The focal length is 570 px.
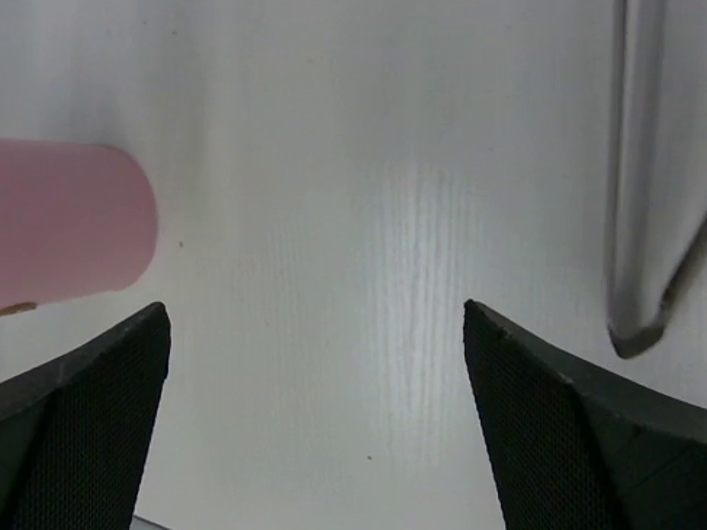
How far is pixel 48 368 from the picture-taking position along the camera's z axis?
3.72 inches

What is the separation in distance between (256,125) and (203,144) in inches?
1.66

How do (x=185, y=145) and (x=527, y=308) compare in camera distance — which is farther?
(x=185, y=145)

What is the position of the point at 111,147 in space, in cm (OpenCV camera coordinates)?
(-17.2, -8.3, 38.8)

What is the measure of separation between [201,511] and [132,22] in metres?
0.336

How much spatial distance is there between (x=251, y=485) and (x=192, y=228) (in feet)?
0.555

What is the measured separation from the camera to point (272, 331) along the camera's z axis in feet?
1.128

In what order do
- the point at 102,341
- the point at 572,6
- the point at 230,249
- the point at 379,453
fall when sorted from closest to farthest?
1. the point at 102,341
2. the point at 572,6
3. the point at 379,453
4. the point at 230,249

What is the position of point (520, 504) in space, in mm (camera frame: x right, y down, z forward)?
(31, 45, 111)

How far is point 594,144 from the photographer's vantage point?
0.253 metres

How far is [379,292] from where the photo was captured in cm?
30.9

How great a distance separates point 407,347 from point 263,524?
0.160m

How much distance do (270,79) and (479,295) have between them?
16.9 cm

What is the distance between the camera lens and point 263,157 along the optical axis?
33.2 cm

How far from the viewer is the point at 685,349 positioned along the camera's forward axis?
24.8cm

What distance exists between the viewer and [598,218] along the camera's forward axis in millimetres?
256

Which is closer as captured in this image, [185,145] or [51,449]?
[51,449]

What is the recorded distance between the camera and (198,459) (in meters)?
0.385

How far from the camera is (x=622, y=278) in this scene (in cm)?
25.5

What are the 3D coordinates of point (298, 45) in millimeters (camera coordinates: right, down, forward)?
(-31, -124, 313)

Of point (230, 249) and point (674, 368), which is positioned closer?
point (674, 368)

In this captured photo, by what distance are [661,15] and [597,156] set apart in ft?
0.202

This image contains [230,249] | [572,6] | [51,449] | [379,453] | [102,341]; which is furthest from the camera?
[230,249]
